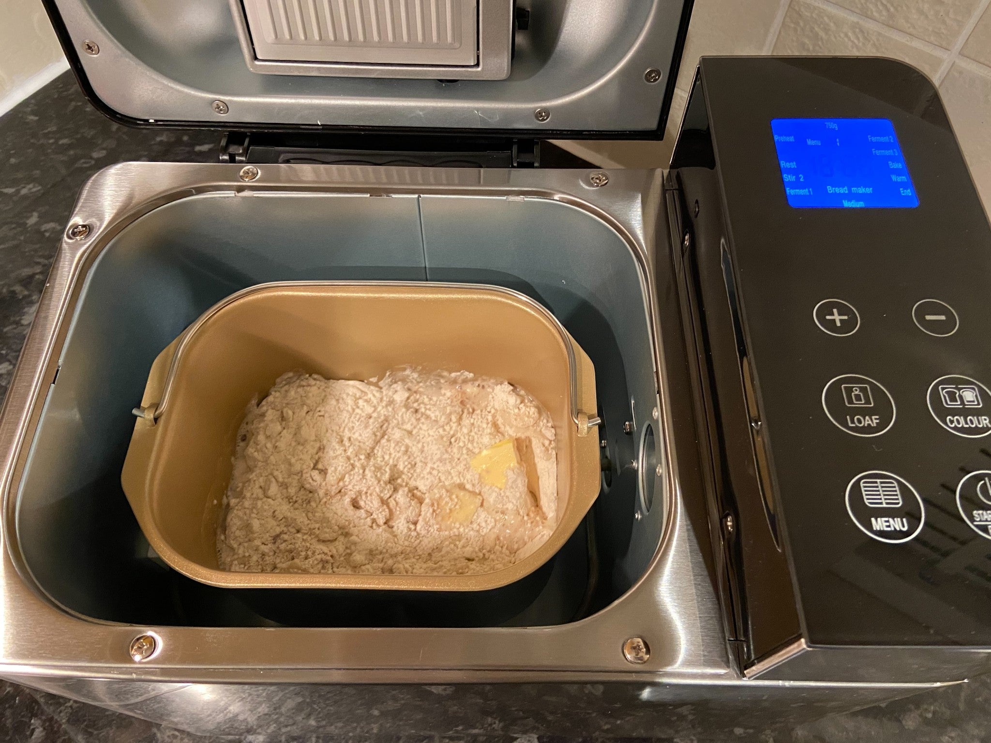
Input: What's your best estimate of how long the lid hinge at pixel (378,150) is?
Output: The actual length of the lid hinge at pixel (378,150) is close to 14.7 cm.
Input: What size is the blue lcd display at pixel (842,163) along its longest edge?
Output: The longest measurement of the blue lcd display at pixel (842,163) is around 5.2 cm.
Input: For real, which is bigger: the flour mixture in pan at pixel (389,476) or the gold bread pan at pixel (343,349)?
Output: Going by longest dimension, the larger of the flour mixture in pan at pixel (389,476) and the gold bread pan at pixel (343,349) is the gold bread pan.
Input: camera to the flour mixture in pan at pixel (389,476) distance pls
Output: In camera coordinates, the flour mixture in pan at pixel (389,476) has a depth of 39.0 cm.
